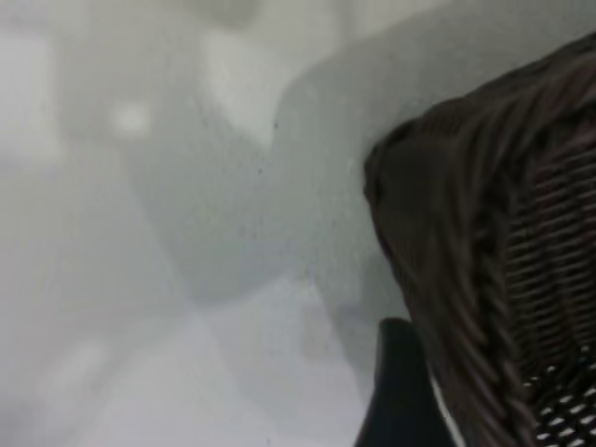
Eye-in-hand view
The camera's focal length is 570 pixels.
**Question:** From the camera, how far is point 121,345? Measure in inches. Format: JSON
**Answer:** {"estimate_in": 8.4}

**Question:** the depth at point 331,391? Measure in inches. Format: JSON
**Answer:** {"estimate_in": 9.8}

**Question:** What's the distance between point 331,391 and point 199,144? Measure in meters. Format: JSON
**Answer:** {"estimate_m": 0.120}

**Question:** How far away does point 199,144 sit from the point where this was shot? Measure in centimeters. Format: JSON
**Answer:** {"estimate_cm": 20.5}

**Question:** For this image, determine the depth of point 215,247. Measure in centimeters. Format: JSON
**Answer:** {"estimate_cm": 21.6}

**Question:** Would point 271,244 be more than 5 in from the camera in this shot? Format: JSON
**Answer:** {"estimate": true}

